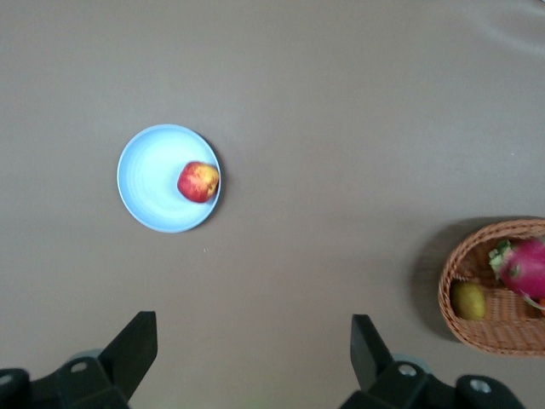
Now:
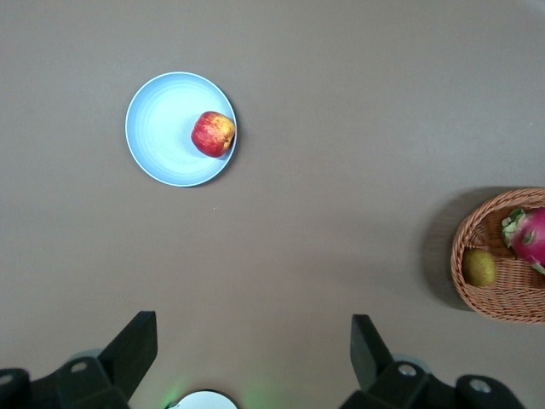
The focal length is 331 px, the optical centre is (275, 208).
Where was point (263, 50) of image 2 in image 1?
[243, 99]
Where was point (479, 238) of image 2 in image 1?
[468, 269]
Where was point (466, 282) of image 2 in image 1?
[456, 316]
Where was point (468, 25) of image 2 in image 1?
[441, 62]
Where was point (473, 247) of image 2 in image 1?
[463, 279]
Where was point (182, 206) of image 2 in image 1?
[174, 249]
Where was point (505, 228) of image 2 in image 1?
[491, 261]
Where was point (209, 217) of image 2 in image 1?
[200, 259]
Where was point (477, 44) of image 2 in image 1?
[451, 80]
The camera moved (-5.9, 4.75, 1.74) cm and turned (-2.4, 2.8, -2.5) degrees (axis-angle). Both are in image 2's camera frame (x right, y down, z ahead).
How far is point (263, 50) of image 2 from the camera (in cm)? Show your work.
Same point in image 1: (243, 99)
Lens distortion: small
With the camera's turn undone = (243, 99) rotated by (2.4, -2.8, 2.5) degrees = (231, 81)
Shift in x = 231 - 263 = -32 px
Pixels from centre = 231 - 275 = -44 px
Depth = (focal length × move right - pixels from centre × move ahead) / shift = (331 × (-5.9) - (-44) × 1.74) / (-32) = (-1952.9 - (-76.56)) / (-32) = -1876.34 / (-32) = 58.6 cm
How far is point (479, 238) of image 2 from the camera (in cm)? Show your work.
Same point in image 1: (468, 269)
Lens distortion: small
With the camera's turn undone = (468, 269) rotated by (2.4, -2.8, 2.5) degrees = (443, 261)
Shift in x = 443 - 479 = -36 px
Pixels from centre = 443 - 275 = 168 px
Depth = (focal length × move right - pixels from centre × move ahead) / shift = (331 × (-5.9) - 168 × 1.74) / (-36) = (-1952.9 - 292.32) / (-36) = -2245.22 / (-36) = 62.4 cm
